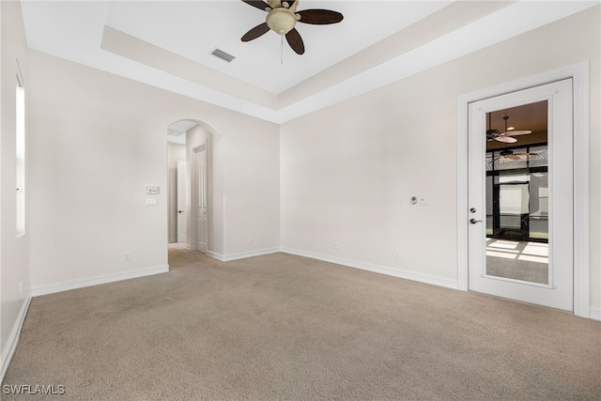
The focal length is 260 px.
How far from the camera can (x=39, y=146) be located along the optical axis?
326cm

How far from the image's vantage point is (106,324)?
96.3 inches

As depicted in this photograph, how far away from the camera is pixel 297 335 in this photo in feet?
7.36

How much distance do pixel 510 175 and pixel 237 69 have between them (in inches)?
168

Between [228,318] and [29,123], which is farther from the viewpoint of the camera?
[29,123]

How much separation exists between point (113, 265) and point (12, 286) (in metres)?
1.71

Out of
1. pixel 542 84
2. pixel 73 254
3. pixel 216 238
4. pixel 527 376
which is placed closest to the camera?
pixel 527 376

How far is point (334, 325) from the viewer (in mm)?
2430

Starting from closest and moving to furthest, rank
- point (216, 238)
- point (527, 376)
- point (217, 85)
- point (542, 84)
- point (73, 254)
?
1. point (527, 376)
2. point (542, 84)
3. point (73, 254)
4. point (217, 85)
5. point (216, 238)

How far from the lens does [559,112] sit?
2.73m

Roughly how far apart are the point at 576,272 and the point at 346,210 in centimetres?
294

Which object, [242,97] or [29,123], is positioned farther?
[242,97]

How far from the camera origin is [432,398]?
1522mm

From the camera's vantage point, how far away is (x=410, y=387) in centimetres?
162

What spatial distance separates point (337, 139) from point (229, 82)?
7.19 ft

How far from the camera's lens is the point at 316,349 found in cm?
203

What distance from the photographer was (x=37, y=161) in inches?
128

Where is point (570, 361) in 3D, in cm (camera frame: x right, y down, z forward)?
(195, 116, 187)

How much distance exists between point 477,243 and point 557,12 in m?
2.55

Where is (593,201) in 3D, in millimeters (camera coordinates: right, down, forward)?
(2862, 9, 2529)

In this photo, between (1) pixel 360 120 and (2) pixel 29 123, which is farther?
(1) pixel 360 120

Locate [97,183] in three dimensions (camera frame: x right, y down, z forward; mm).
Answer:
(-2884, -240, 3678)

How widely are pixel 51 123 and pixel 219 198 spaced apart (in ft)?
8.82
